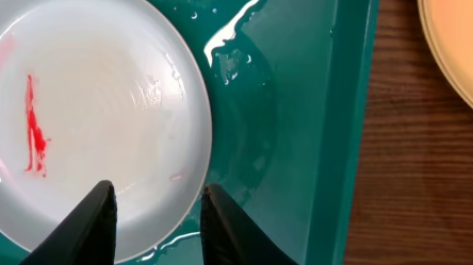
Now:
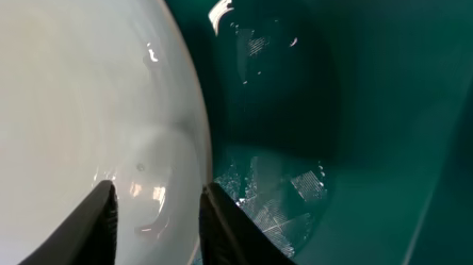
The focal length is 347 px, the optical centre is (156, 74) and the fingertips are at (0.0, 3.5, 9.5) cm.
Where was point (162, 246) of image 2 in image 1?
[184, 186]
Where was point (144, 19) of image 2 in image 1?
[171, 52]
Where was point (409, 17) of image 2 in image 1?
[300, 45]
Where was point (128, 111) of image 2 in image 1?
[163, 105]
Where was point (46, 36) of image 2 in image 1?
[115, 65]
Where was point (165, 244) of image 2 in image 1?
[186, 184]
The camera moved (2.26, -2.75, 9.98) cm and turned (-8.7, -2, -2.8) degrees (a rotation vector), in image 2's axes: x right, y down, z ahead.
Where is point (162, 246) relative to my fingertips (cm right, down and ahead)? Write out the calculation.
Match in image 1: (184, 186)
Lens distortion: small
With the camera's turn undone = (184, 186) rotated by (8.7, 2, 2.8) degrees = (191, 132)
Parallax in y = 132 - 246 = -114 px
Pixels from centre = 132 - 74 = 58 px
Depth = (focal length * move down - pixels from centre * move ahead) / parallax = (347 * (-2.75) - 58 * 9.98) / (-114) = (-954.25 - 578.84) / (-114) = -1533.09 / (-114) = 13.4 cm
Right of the camera = (x - centre x) * depth / focal length = (162 - 156) * 13.4 / 347 = 0.2 cm
Down from the camera = (y - centre y) * depth / focal length = (246 - 74) * 13.4 / 347 = 6.6 cm
Offset = (right, down, depth) - fingertips = (0.2, 6.6, 13.4) - (0.0, 3.5, 9.5) = (0.2, 3.1, 3.9) cm
Is that point where the fingertips would close? no
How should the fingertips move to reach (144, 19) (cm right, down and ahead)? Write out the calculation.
Match in image 1: (171, 52)
Lens distortion: small
With the camera's turn undone = (171, 52) rotated by (8.7, 2, 2.8) degrees = (186, -1)
Parallax in x = 186 - 144 = 42 px
Pixels from centre = 186 - 156 = 30 px
Depth = (focal length * move right - pixels from centre * move ahead) / parallax = (347 * 2.26 - 30 * 9.98) / 42 = (784.22 - 299.4) / 42 = 484.82 / 42 = 11.5 cm
Right of the camera = (x - centre x) * depth / focal length = (144 - 156) * 11.5 / 347 = -0.4 cm
Down from the camera = (y - centre y) * depth / focal length = (19 - 74) * 11.5 / 347 = -1.8 cm
Offset = (right, down, depth) - fingertips = (-0.4, -1.8, 11.5) - (0.0, 3.5, 9.5) = (-0.4, -5.3, 2.0) cm
Is that point where the fingertips would close? no
